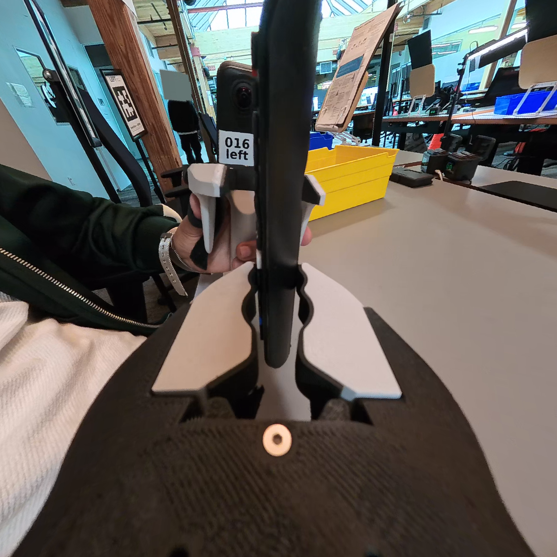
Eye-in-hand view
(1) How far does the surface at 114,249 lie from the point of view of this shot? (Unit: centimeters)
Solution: 32.6 centimeters.
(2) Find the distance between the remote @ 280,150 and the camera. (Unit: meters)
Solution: 0.083 meters.
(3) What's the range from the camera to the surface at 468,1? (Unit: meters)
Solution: 4.791 meters.
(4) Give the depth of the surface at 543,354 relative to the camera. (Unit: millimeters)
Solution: 205 millimeters.
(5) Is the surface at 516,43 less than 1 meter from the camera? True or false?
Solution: False.
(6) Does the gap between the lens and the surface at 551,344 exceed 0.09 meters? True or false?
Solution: True.
